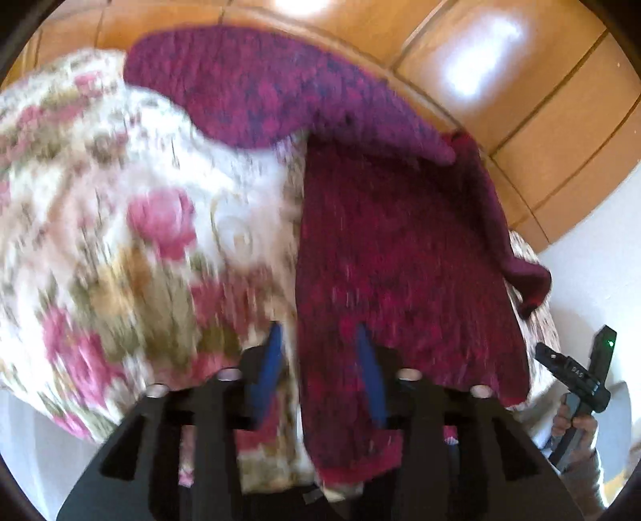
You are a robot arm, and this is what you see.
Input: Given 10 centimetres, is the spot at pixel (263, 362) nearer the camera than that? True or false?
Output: true
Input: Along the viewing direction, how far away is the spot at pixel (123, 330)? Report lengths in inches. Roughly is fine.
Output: Close to 5 inches.
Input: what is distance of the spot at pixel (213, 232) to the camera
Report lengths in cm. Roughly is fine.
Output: About 19 centimetres.
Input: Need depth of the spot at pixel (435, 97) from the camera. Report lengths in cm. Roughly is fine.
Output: 41 centimetres from the camera.
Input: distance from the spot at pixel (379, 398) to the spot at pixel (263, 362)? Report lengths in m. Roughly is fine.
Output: 0.04 metres or so.
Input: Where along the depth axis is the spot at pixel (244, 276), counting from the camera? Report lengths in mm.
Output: It's about 184 millimetres away.
